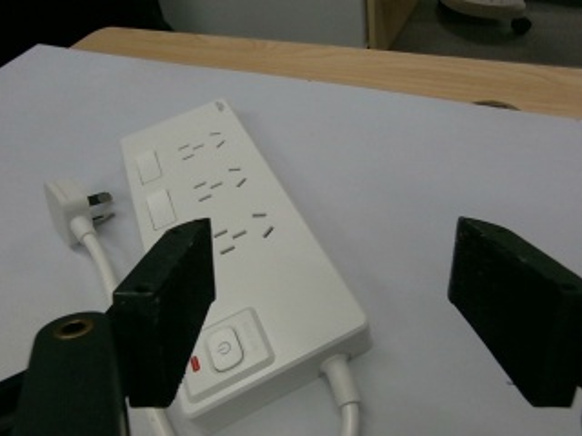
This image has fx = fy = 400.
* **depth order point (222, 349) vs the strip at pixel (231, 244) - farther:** strip at pixel (231, 244)
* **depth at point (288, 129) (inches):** 11.9
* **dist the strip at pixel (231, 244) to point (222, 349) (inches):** 2.2
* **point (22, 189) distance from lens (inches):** 12.5
